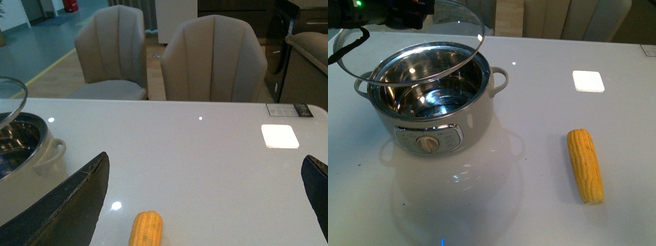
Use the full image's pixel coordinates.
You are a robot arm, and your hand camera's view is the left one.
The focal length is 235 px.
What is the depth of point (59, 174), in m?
0.458
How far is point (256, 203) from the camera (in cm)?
48.7
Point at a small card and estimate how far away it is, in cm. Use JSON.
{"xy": [290, 110], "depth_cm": 78.1}
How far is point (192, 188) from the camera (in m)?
0.519
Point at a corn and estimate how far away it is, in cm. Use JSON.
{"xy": [146, 231], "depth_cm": 37.6}
